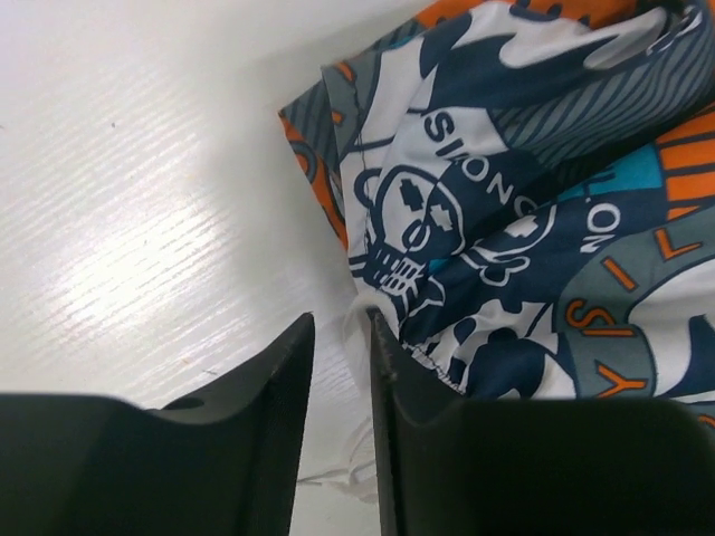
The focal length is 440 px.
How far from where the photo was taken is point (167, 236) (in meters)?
0.177

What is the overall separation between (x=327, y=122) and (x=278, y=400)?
0.355ft

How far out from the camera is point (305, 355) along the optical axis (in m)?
0.132

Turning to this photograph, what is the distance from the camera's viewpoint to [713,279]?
0.534ft

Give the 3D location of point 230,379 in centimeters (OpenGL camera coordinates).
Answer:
(-2.6, -2.2, -9.0)

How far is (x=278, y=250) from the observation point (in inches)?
7.37

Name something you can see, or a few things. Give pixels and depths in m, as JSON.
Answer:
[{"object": "shorts", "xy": [503, 223], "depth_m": 0.190}, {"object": "white drawstring", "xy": [335, 478], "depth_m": 0.222}]

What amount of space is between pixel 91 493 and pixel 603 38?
195 millimetres

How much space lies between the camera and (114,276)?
0.177m

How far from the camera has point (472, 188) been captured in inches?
7.30

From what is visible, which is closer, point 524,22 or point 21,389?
point 524,22

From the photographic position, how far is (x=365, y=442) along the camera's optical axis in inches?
8.68

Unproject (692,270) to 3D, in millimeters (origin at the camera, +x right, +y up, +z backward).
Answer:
(126, 1, -164)

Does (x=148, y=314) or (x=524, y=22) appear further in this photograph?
(x=148, y=314)

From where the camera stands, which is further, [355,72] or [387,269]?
[387,269]

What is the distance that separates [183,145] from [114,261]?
0.179 feet

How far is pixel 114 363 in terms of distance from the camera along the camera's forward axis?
0.186 meters
